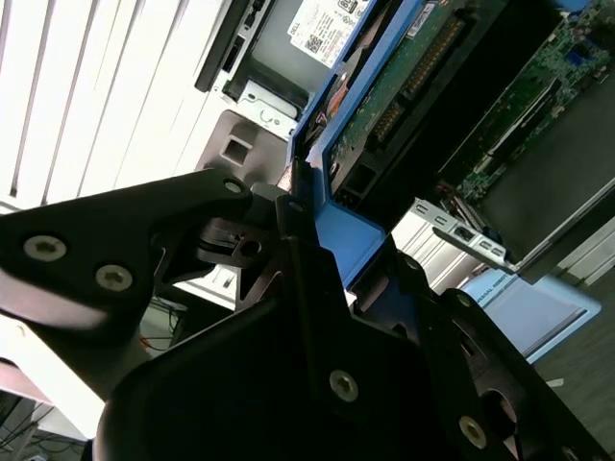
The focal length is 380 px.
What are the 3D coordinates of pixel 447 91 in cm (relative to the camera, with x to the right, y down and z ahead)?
(4.2, -4.0, 11.2)

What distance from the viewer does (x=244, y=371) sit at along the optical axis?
2.63 inches

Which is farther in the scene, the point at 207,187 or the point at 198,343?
the point at 207,187

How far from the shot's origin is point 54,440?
2.141 metres

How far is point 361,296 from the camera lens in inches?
5.13

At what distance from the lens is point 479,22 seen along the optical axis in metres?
0.104

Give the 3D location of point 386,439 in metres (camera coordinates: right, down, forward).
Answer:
(0.014, 0.036, 0.065)

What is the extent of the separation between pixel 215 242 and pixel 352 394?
5.8 cm

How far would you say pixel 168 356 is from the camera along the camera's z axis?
6.3cm

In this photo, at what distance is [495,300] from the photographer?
568mm

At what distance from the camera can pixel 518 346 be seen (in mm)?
633

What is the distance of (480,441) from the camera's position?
69 mm

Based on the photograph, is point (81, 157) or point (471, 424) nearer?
point (471, 424)

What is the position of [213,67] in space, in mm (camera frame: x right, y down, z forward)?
(-66, -115, 270)

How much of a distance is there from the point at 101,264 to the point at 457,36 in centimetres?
10.8

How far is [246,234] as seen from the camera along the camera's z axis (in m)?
0.108

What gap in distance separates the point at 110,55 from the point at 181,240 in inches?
16.58

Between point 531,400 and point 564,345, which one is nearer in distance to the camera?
point 531,400

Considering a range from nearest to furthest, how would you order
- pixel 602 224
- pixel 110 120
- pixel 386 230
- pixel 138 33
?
1. pixel 386 230
2. pixel 602 224
3. pixel 138 33
4. pixel 110 120

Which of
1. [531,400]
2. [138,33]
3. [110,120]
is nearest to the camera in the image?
[531,400]

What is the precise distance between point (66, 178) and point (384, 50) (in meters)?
0.502

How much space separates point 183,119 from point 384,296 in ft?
1.359
